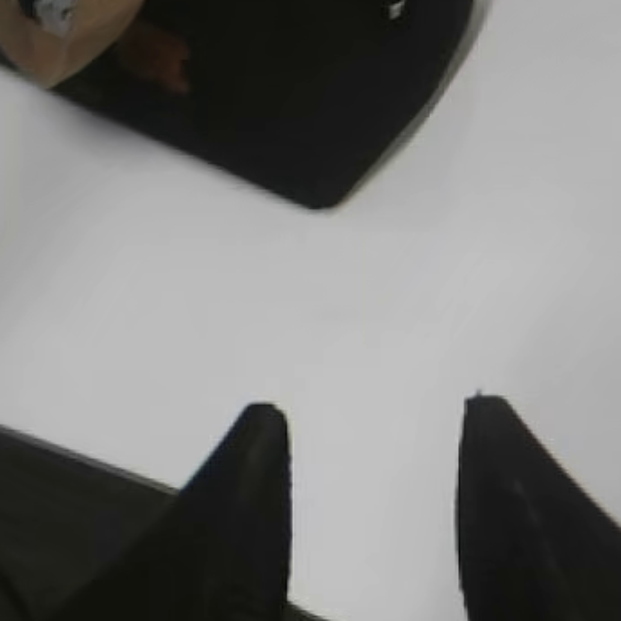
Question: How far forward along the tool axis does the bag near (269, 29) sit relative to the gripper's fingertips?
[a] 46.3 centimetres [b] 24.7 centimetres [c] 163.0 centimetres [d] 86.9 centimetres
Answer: b

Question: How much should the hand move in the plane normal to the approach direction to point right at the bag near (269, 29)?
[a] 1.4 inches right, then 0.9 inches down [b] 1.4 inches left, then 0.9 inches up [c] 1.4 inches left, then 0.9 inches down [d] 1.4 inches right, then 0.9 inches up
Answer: b

